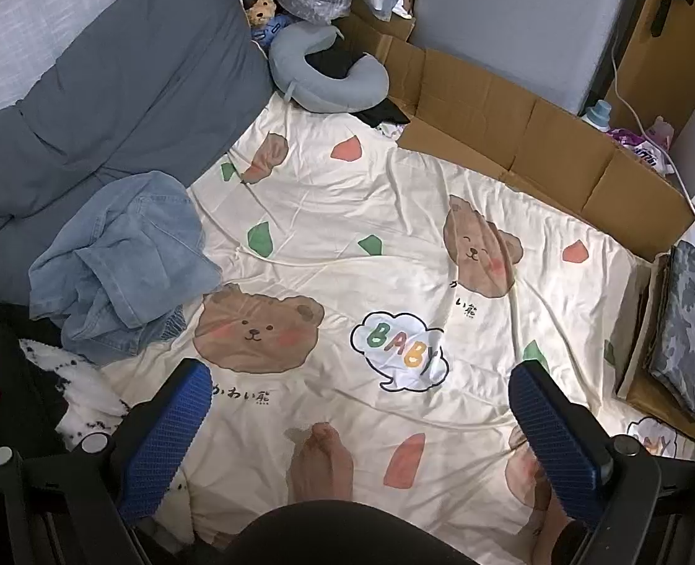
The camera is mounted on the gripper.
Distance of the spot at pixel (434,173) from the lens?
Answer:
0.818 metres
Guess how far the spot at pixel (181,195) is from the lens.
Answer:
0.695 metres
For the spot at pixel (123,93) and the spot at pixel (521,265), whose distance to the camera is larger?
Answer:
the spot at pixel (521,265)
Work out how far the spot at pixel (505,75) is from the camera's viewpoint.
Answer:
0.746 metres
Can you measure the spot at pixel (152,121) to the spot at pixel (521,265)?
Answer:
0.778 metres
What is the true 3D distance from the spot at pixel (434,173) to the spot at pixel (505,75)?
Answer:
0.308 metres
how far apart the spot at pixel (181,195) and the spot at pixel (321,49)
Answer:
0.491 metres
